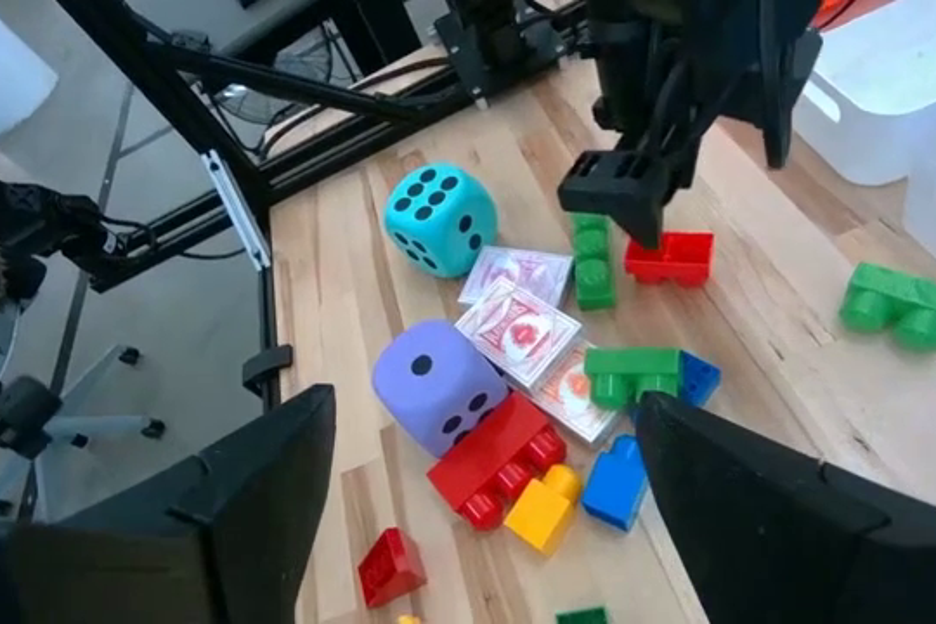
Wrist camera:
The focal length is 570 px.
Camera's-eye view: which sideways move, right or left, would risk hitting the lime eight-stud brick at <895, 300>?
Right
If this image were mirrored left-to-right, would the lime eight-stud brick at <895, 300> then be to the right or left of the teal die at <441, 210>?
Left
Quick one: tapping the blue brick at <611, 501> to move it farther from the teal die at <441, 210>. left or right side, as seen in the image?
Left
